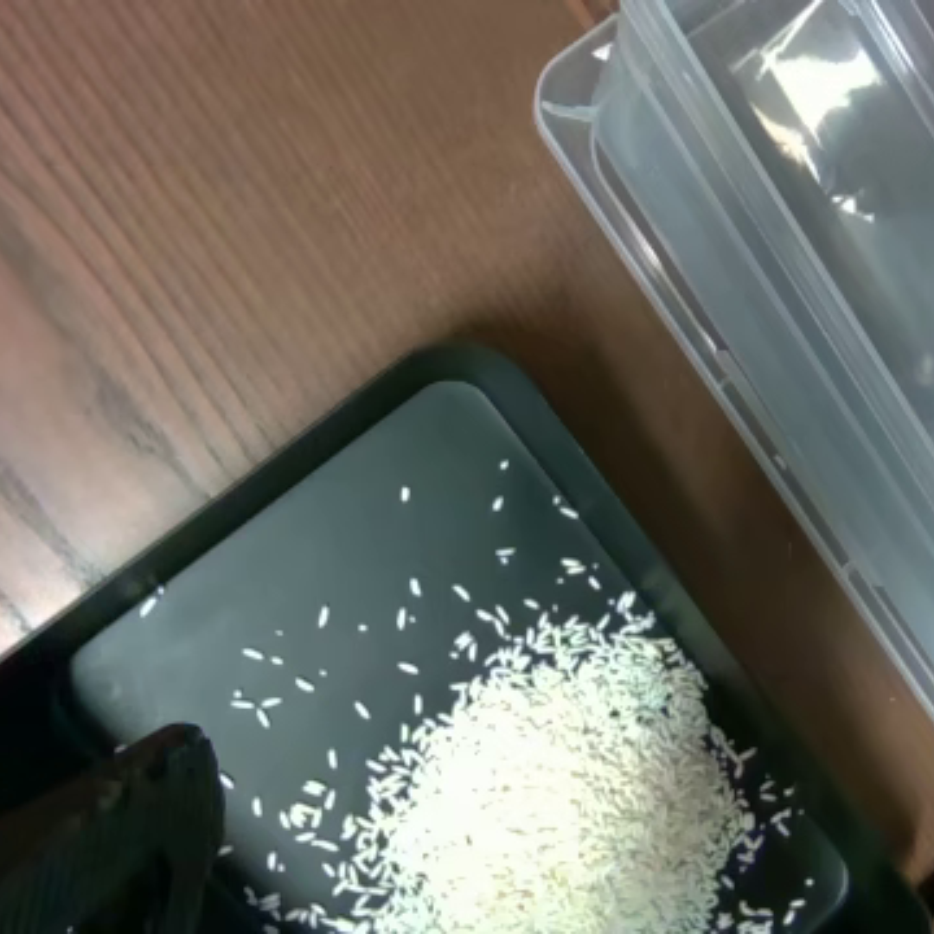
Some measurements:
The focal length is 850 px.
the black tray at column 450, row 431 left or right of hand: Left
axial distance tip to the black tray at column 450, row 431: 19.0 centimetres
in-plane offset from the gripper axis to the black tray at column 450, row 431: Left: 4.5 centimetres and down: 4.2 centimetres
